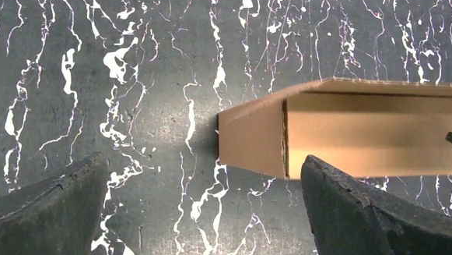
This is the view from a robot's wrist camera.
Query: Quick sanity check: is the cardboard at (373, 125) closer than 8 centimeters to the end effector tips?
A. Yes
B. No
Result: B
